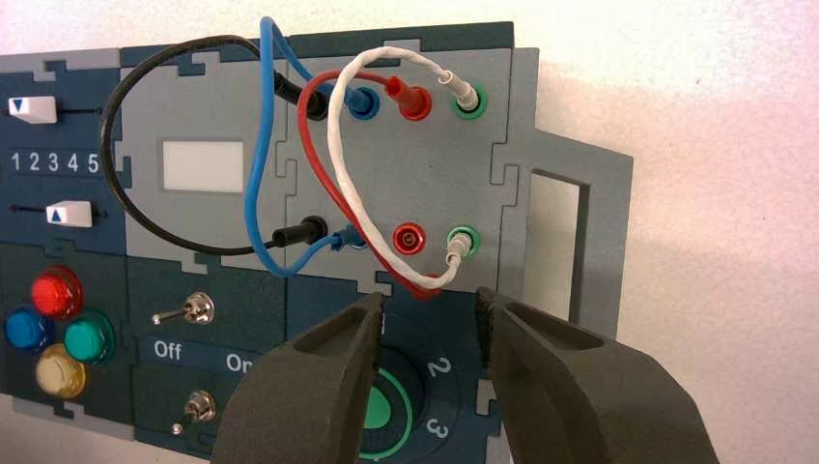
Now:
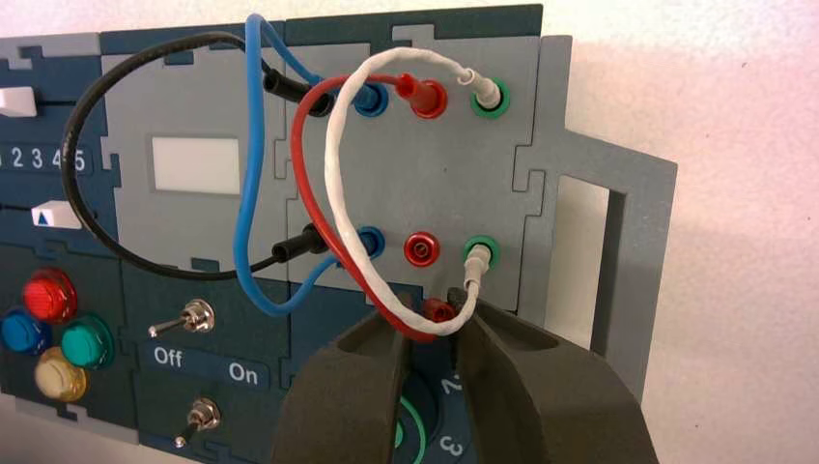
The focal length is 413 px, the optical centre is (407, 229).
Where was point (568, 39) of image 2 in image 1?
[536, 51]
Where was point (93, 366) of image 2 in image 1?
[93, 362]
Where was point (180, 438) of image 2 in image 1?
[177, 425]
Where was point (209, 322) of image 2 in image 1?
[209, 314]
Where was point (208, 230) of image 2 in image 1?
[211, 226]
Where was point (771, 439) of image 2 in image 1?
[743, 430]
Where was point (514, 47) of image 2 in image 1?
[489, 57]
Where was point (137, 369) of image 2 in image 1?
[137, 364]
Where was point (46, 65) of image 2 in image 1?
[69, 77]
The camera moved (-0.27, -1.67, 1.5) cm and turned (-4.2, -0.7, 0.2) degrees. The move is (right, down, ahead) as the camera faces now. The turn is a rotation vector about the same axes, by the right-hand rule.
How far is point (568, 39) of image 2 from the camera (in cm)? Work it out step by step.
Match in image 1: (536, 51)
Lens distortion: small
With the camera's turn undone = (536, 51) rotated by (4.2, 0.7, -0.2) degrees = (546, 13)
Shift in y = 13 - 39 = -26 px
Pixels from centre = 13 - 229 = -216 px
Depth = (focal length × move down - pixels from centre × move ahead) / shift = (413 × (-1.67) - (-216) × 1.5) / (-26) = (-689.71 - (-324)) / (-26) = -365.71 / (-26) = 14.1 cm
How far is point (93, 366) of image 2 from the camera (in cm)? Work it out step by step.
Match in image 1: (93, 362)
Lens distortion: small
With the camera's turn undone = (93, 362) rotated by (4.2, 0.7, -0.2) degrees = (108, 329)
Shift in y = 329 - 366 = -37 px
Pixels from centre = 329 - 229 = 100 px
Depth = (focal length × move down - pixels from centre × move ahead) / shift = (413 × (-1.67) - 100 × 1.5) / (-37) = (-689.71 - 150) / (-37) = -839.71 / (-37) = 22.7 cm
